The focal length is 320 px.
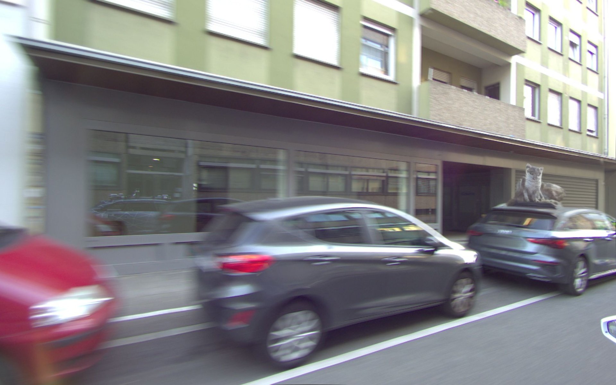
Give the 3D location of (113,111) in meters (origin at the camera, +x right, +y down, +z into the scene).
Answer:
(-3.26, -1.33, 5.23)

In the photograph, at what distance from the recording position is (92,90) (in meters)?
5.13

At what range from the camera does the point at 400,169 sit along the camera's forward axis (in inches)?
352

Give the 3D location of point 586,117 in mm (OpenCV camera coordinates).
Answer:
(13395, -3622, 15343)

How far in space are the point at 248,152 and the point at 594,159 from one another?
49.8 feet

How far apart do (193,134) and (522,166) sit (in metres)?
11.9

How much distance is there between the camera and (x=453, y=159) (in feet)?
34.8

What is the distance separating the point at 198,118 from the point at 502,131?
9.72 m

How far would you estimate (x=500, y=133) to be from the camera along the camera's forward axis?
30.0ft

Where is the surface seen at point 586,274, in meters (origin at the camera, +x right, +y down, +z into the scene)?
(5.07, 1.40, 5.78)

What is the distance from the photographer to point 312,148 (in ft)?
23.7

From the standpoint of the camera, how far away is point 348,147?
7762 millimetres

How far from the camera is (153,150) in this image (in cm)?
1026

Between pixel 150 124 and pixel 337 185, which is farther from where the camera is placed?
pixel 337 185

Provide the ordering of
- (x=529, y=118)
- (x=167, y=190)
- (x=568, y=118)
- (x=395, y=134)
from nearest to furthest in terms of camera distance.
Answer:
(x=395, y=134)
(x=167, y=190)
(x=529, y=118)
(x=568, y=118)

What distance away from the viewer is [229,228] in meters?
3.09

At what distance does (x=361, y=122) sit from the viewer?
777 centimetres

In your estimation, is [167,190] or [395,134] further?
[167,190]

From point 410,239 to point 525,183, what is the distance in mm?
33186

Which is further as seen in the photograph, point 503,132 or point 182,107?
point 503,132

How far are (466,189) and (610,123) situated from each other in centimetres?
866

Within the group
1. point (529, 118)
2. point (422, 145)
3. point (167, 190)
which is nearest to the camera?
point (422, 145)

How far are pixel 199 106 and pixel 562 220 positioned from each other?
6.68m
